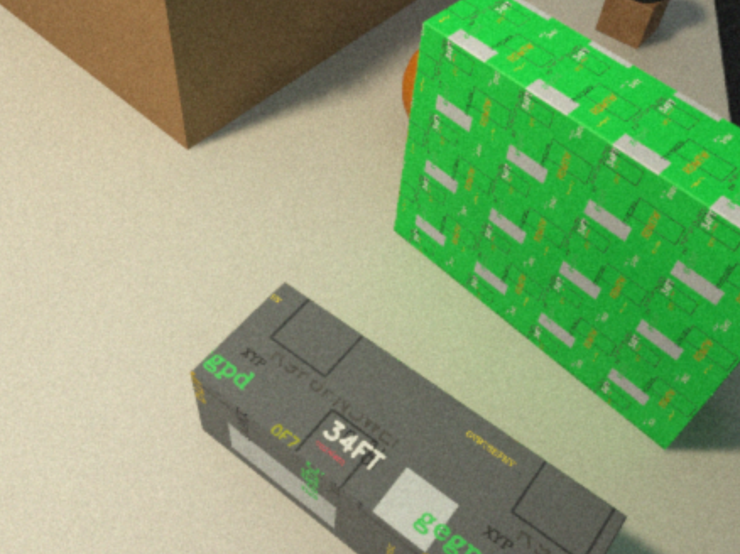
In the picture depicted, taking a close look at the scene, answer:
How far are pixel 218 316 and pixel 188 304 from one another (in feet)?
0.071

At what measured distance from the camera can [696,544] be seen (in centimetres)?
44.8

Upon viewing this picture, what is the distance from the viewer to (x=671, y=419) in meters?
0.458

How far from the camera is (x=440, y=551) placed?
368mm

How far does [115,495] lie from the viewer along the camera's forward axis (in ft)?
1.445

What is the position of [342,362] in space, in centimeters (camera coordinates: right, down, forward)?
(-1.4, 4.3, 42.1)

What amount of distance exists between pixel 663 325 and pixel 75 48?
1.546 ft

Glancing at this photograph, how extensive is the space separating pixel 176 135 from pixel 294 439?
28.7 centimetres

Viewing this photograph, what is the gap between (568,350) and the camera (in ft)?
1.611

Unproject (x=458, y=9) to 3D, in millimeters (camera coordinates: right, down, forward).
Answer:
(47, -141, 429)

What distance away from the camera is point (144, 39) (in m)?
0.536

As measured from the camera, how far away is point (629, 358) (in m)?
0.455

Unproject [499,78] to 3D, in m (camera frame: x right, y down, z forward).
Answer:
(0.064, -0.098, 0.405)

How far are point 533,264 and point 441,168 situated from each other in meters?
0.077

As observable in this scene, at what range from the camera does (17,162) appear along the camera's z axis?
574 millimetres

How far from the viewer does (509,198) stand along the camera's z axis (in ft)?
1.481
